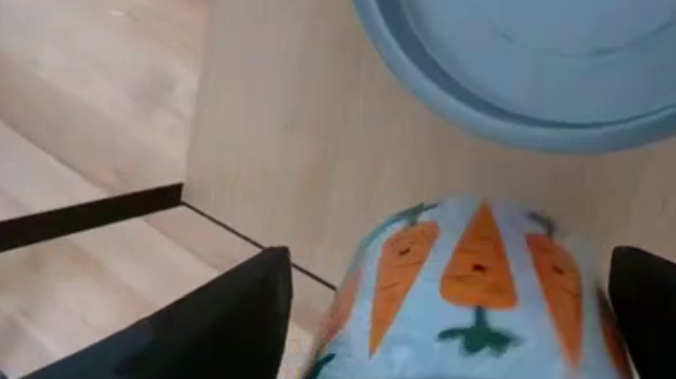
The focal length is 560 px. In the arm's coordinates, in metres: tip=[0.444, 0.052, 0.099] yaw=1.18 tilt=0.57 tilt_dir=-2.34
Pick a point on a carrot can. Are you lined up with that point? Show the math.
Carrot can: pixel (460, 323)
Spot straight below the gripper: (460, 266)
Error right in the picture ≈ 0.015 m
Error up in the picture ≈ 0.004 m
Picture right, in the arm's axes = (cos(yaw), sin(yaw)) = (cos(1.18), sin(1.18)) = (0.381, 0.925)
Picture up, in the arm's axes = (-sin(yaw), cos(yaw)) = (-0.925, 0.381)
Move = error right * picture right + error up * picture up = 0.015 * (0.381, 0.925) + 0.004 * (-0.925, 0.381) = (0.002, 0.015) m
Target = tip + move = (0.444, 0.052) + (0.002, 0.015) = (0.446, 0.067) m
Length of the move = sqrt(0.002^2 + 0.015^2) = 0.015 m
Lined up (within 0.02 m)? 0.015 < 0.02, so yes
